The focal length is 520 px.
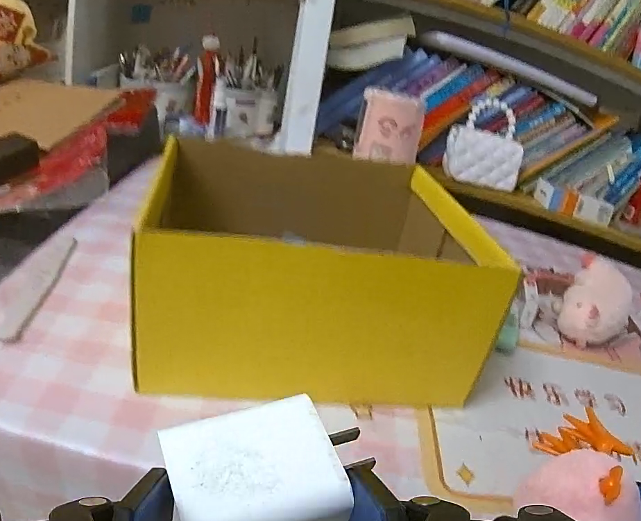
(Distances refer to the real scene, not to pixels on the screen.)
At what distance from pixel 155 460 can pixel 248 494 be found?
0.576 ft

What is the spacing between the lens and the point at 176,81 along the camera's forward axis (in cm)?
91.1

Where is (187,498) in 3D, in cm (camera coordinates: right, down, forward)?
(-3.5, 6.3, 12.4)

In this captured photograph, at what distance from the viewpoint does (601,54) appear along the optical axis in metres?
0.723

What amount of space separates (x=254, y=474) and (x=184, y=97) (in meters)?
0.896

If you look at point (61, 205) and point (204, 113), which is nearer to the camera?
point (61, 205)

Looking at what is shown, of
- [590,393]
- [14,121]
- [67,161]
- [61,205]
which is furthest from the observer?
[14,121]

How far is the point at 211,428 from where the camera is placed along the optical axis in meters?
0.143

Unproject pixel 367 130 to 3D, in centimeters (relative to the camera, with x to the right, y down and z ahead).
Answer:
(6.4, -17.5, 67.8)

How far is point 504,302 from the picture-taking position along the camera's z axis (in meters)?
0.333

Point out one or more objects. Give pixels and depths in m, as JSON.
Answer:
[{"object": "white plug charger", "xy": [257, 477], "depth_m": 0.131}, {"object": "open yellow cardboard box", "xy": [310, 318], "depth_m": 0.314}]

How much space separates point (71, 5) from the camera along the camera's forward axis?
2.474 ft

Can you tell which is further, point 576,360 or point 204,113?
point 204,113

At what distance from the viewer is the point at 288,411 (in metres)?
0.151

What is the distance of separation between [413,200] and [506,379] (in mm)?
194

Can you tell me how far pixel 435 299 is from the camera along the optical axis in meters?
0.321

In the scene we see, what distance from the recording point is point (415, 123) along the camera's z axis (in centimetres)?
67.2

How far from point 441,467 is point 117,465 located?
0.684ft
